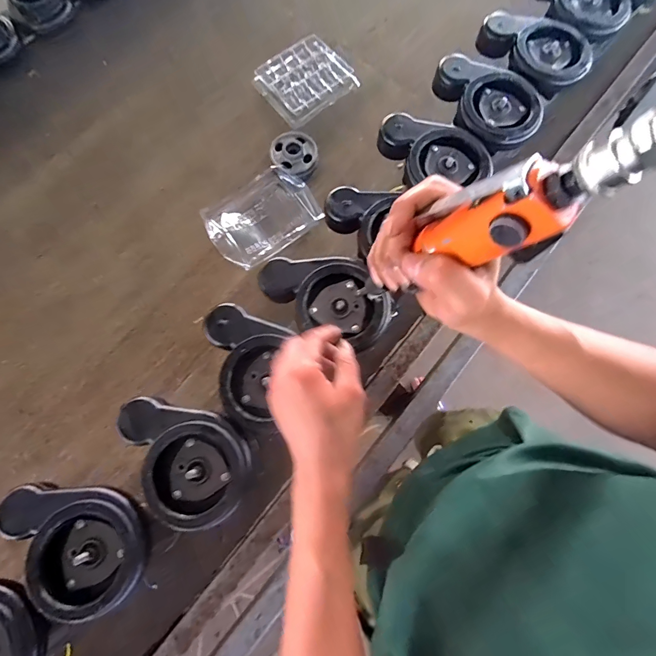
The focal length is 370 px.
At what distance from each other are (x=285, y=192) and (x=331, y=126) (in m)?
0.183

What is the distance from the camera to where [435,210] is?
0.238 m

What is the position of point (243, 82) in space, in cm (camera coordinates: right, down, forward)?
(-17.9, -52.3, 79.9)

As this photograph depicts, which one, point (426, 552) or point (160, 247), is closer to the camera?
point (426, 552)

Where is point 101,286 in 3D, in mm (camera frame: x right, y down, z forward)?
(-397, -72, 657)

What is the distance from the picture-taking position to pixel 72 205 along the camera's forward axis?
0.738 metres

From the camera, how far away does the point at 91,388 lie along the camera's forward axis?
0.628m

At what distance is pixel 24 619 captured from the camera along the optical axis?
38.5 cm

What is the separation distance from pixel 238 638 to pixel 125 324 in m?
0.525

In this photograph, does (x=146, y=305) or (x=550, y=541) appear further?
(x=146, y=305)

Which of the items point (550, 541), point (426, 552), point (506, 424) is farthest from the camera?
point (506, 424)

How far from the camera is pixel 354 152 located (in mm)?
749

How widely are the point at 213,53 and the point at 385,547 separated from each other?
963 millimetres

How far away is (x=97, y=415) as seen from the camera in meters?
0.619

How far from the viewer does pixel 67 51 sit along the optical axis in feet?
2.624

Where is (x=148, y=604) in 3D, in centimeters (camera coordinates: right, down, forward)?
(-27.5, 42.5, 57.5)

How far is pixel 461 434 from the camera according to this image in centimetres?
56.9

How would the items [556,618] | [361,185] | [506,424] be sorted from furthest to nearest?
[361,185] > [506,424] > [556,618]

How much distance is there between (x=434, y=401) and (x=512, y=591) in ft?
1.168

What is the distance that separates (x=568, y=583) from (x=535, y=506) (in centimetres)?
7.0

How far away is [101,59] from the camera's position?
2.602 feet

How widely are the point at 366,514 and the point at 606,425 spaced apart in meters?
0.411

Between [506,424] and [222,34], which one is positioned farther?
[222,34]
